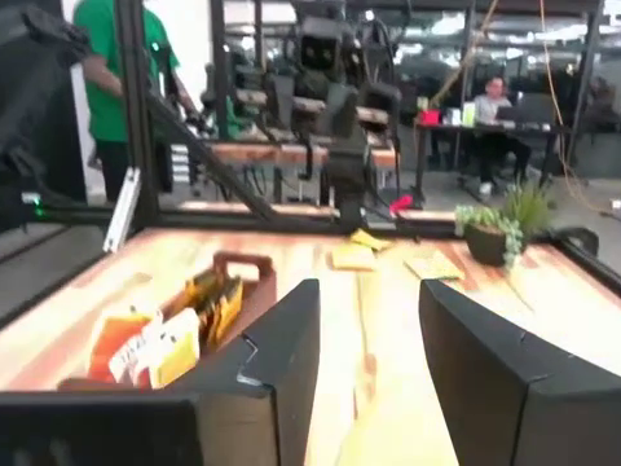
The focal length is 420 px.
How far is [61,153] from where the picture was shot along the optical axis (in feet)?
10.931

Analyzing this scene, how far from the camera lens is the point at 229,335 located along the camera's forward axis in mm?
373

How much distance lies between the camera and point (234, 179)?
731 millimetres

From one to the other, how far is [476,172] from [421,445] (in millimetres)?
4244

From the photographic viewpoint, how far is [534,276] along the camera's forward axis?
593 mm

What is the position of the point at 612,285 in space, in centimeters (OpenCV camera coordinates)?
(41.8, 7.3, 55.1)

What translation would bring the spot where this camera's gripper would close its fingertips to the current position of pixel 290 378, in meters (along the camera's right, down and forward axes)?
(-0.021, 0.005, -0.042)

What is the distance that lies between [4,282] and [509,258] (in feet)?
9.320

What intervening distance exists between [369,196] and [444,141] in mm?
3768

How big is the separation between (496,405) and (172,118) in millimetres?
732

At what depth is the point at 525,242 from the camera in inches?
24.12

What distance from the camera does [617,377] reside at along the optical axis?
5.9cm

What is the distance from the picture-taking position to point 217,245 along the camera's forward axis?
0.700m

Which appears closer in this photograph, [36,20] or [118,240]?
[118,240]

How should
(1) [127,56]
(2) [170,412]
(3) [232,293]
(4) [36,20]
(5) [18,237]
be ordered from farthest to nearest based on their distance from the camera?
(5) [18,237]
(4) [36,20]
(1) [127,56]
(3) [232,293]
(2) [170,412]

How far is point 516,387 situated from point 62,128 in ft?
12.683

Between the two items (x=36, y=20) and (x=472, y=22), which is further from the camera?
(x=472, y=22)

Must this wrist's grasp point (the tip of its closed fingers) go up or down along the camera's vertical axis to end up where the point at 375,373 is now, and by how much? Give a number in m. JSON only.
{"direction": "down", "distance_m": 0.112}

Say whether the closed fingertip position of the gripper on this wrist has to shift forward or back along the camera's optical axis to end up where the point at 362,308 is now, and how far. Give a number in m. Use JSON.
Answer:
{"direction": "forward", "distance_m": 0.397}

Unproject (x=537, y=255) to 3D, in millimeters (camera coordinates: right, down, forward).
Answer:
(377, 38, 672)

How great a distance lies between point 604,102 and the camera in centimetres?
389.1

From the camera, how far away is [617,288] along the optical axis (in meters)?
0.542

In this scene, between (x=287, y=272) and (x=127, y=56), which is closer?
(x=287, y=272)

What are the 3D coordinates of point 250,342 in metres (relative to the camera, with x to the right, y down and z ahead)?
(-0.010, 0.018, 0.071)

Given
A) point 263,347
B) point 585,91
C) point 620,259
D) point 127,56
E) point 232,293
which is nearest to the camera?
point 263,347

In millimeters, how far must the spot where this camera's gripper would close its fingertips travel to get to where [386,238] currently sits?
639

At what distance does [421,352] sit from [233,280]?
200 mm
